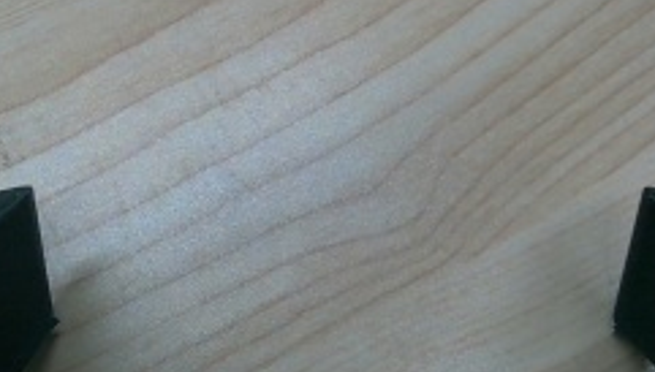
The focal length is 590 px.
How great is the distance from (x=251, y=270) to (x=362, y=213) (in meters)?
0.022

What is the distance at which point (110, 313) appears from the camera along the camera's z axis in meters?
0.094

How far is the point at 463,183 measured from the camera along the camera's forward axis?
0.109 m

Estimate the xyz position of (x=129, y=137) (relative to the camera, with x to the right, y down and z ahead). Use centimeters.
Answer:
(-3.7, -0.9, 10.8)

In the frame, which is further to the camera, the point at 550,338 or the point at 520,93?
the point at 520,93

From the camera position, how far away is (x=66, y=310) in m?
0.094

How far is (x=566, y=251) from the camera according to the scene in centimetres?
10.5

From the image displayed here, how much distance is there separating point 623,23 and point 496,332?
0.074 m

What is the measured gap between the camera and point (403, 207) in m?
0.106

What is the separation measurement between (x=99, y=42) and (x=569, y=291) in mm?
100

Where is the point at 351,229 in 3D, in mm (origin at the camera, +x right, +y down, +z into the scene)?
(4, 8, 104)

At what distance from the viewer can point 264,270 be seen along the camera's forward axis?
0.099m

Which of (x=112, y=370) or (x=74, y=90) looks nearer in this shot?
(x=112, y=370)

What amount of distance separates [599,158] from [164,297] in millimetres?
83

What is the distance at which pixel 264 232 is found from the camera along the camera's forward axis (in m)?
0.102

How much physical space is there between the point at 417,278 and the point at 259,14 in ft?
0.207

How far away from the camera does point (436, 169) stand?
0.361 feet

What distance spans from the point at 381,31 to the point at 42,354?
88mm

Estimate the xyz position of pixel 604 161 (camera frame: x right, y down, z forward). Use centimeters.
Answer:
(5.1, -0.4, 11.3)

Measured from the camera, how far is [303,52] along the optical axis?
12.0cm

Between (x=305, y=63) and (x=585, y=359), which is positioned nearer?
(x=585, y=359)
